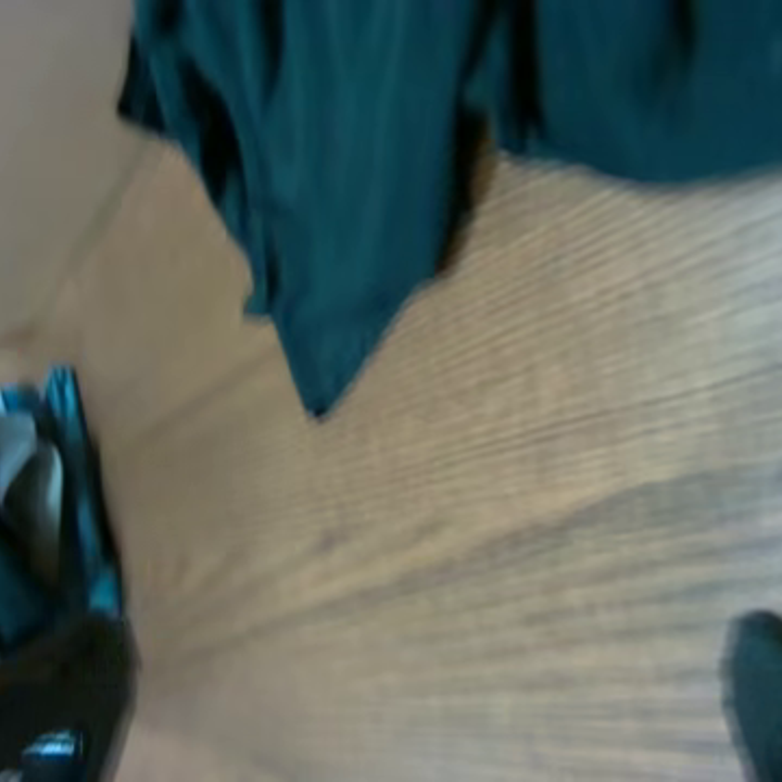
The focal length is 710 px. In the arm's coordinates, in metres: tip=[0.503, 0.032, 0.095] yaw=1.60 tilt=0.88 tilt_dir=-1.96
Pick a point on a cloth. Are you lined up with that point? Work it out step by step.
Cloth: pixel (326, 101)
Going straight down, the gripper lands at: (755, 508)
Error right in the image ≈ -0.162 m
Error up in the image ≈ 0.123 m
Image right, in the arm's axes = (cos(yaw), sin(yaw)) = (cos(1.60), sin(1.60)) = (-0.029, 1.000)
Image up, in the arm's axes = (-sin(yaw), cos(yaw)) = (-1.000, -0.029)
Move = error right × image right + error up × image up = -0.162 × (-0.029, 1.000) + 0.123 × (-1.000, -0.029) = (-0.118, -0.166) m
Goal = tip + move = (0.503, 0.032) + (-0.118, -0.166) = (0.385, -0.134) m
Distance to move = √((-0.118)² + (-0.166)²) = 0.204 m
Lined up (within 0.02 m)? 0.204 ≥ 0.02, so no
